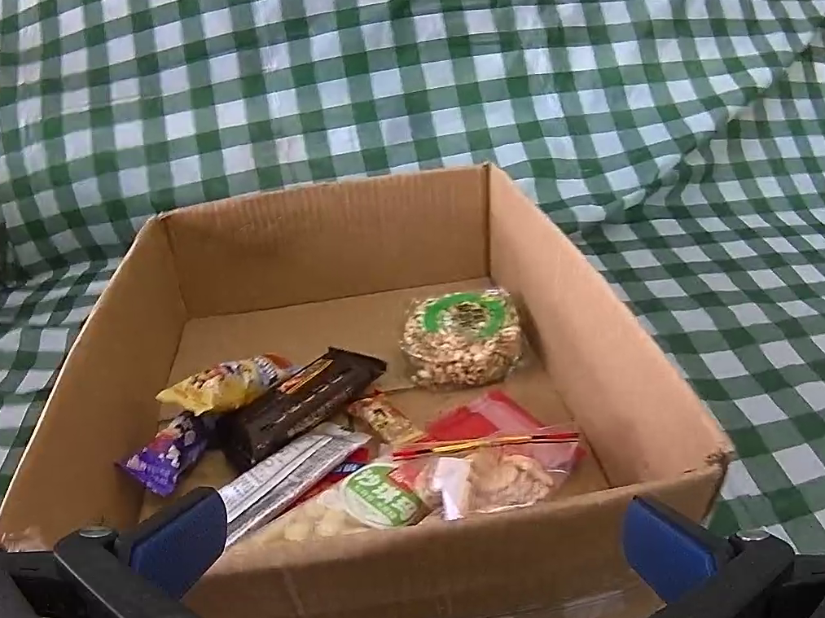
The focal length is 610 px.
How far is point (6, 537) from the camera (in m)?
0.184
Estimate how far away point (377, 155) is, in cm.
68.2
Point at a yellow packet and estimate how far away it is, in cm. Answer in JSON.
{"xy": [212, 389], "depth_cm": 34.8}
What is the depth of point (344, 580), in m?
0.191
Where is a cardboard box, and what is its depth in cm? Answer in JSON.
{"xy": [301, 589], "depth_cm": 19.0}
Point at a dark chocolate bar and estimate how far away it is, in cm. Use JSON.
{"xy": [301, 409], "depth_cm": 36.7}
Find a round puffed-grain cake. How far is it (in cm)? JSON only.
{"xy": [464, 336], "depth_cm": 40.6}
